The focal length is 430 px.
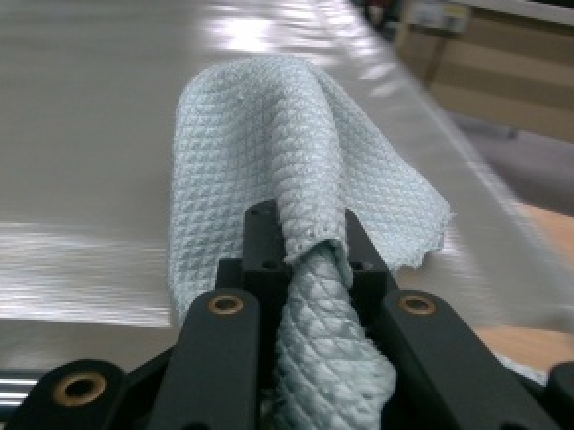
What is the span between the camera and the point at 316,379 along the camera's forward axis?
0.228ft

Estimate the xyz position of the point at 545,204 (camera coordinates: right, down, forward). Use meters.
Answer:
(1.058, -0.044, 1.818)

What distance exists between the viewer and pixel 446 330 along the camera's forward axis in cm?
6.8

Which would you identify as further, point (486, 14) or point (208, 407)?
point (486, 14)

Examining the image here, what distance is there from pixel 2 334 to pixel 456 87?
1.556 meters

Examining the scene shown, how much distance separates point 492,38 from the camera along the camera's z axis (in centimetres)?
141.5

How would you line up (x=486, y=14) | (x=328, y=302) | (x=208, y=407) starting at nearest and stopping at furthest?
(x=208, y=407)
(x=328, y=302)
(x=486, y=14)

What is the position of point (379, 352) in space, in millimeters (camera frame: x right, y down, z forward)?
(16, 24, 75)

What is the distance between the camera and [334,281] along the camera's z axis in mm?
82

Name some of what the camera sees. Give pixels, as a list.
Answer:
- cloth (269, 144)

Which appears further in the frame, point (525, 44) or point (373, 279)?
point (525, 44)

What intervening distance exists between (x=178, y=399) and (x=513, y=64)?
166.0 cm

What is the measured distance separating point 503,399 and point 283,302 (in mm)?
39

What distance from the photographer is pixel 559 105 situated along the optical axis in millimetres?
1469

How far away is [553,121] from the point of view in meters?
1.499

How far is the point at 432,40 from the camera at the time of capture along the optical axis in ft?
4.797

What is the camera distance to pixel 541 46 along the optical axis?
1.392 m

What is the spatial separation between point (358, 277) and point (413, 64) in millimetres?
1591
